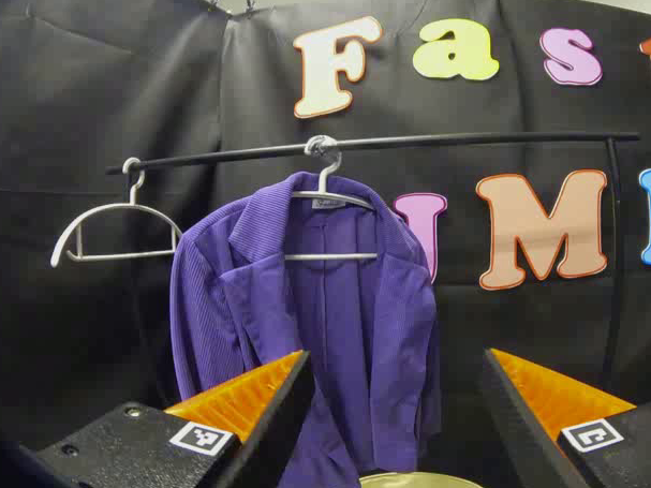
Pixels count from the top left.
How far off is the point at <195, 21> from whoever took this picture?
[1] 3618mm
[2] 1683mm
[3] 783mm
3
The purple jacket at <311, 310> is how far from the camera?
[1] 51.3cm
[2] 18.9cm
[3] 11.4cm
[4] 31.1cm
1
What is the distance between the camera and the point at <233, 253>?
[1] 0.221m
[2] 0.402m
2
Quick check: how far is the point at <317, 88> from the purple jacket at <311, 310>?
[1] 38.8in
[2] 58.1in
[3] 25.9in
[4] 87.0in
3
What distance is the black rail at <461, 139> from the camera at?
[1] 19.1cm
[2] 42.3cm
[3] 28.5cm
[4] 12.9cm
2
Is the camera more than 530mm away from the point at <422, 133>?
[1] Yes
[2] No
1
